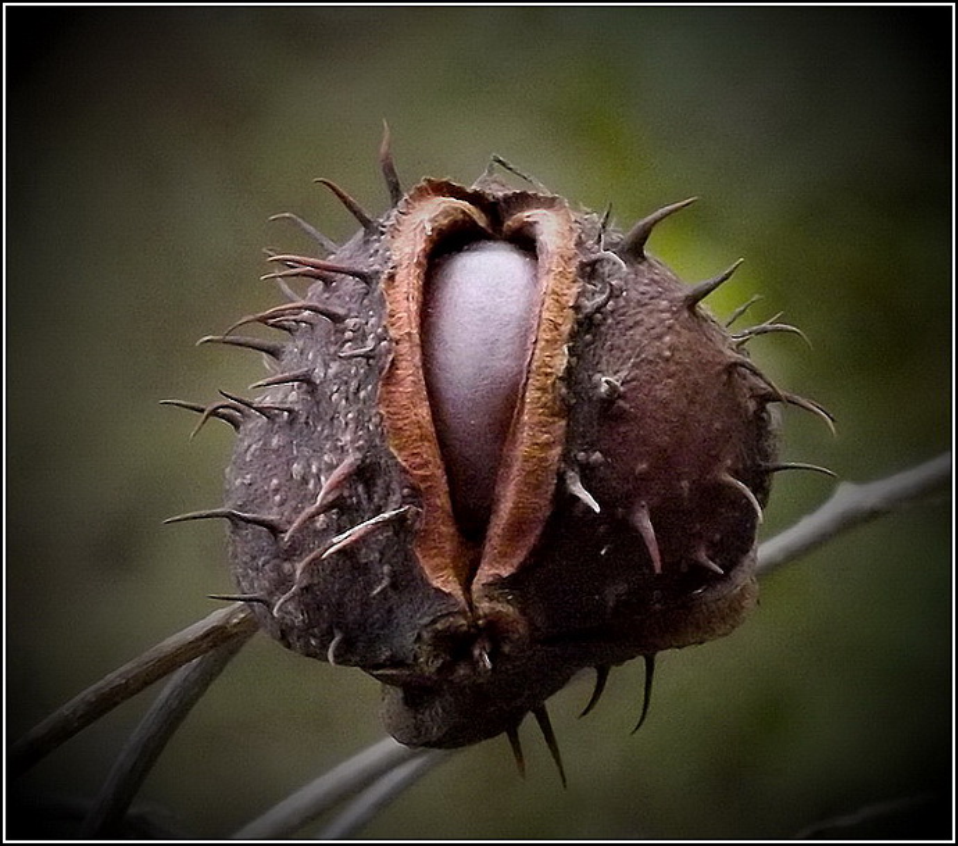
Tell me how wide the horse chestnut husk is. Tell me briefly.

About 5.0 cm.

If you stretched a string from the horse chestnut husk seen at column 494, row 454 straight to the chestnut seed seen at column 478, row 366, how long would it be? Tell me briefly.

About 0.8 cm apart.

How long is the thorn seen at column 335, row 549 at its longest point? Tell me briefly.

Around 1.4 cm, longest side.

